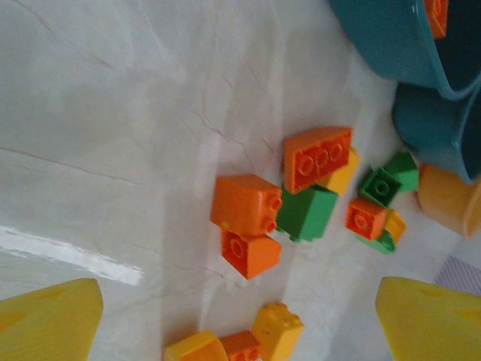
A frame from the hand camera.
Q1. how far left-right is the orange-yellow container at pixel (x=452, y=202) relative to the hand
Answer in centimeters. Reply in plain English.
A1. Lining my fingers up with the orange-yellow container at pixel (x=452, y=202) takes a sideways move of 26.6 centimeters to the right.

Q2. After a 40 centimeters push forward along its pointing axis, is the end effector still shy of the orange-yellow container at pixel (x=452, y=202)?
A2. no

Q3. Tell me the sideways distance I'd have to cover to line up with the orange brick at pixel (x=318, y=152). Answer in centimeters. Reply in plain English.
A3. The lateral offset of the orange brick at pixel (x=318, y=152) from the gripper fingertips is 5.8 centimeters to the right.

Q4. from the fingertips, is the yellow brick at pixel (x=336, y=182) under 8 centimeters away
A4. no

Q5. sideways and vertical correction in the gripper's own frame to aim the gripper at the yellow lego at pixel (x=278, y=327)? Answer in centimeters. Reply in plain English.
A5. The sideways and vertical offset from the gripper's axis to the yellow lego at pixel (x=278, y=327) is 3.6 centimeters to the right and 15.5 centimeters down.

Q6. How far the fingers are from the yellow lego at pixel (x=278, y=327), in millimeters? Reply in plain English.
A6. The gap between the jaw tips and the yellow lego at pixel (x=278, y=327) is about 191 millimeters.

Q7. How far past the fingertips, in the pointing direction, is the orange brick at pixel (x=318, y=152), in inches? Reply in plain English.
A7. The axial distance from the jaws to the orange brick at pixel (x=318, y=152) is 5.1 inches.

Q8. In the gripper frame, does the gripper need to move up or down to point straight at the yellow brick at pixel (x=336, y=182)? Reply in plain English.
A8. For pointing at the yellow brick at pixel (x=336, y=182), the required vertical shift in gripper coordinates is down.

